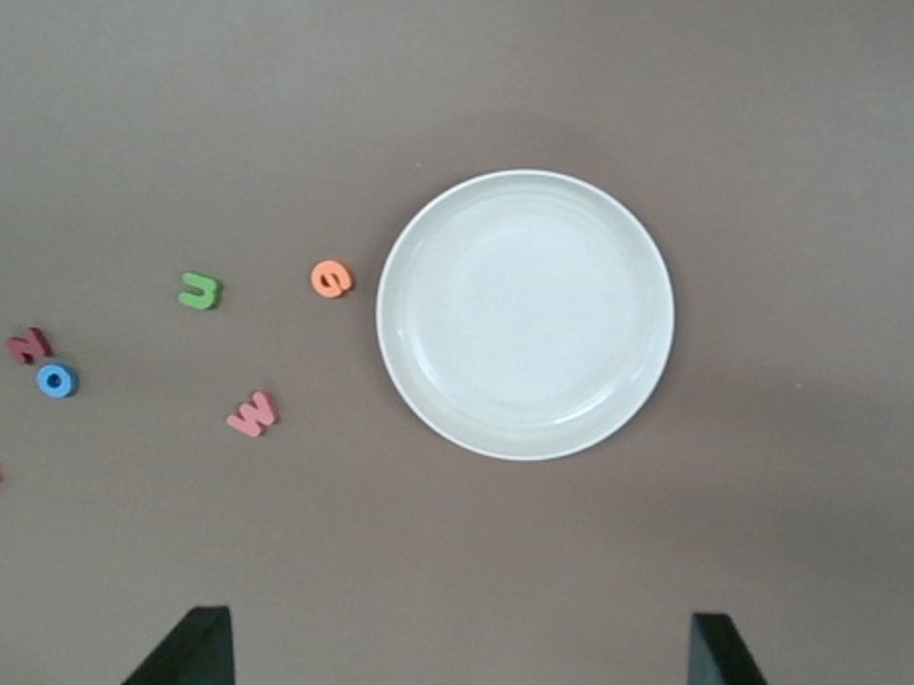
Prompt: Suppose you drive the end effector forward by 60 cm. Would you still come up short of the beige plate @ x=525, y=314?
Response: No

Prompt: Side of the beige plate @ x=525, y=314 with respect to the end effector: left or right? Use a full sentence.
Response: In the photo, the beige plate @ x=525, y=314 is found to the right of the gripper.

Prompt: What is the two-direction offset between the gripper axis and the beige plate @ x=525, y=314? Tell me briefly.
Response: Shift 1.8 cm to the right and 3.8 cm up.

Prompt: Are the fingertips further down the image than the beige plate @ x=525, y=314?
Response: Yes.

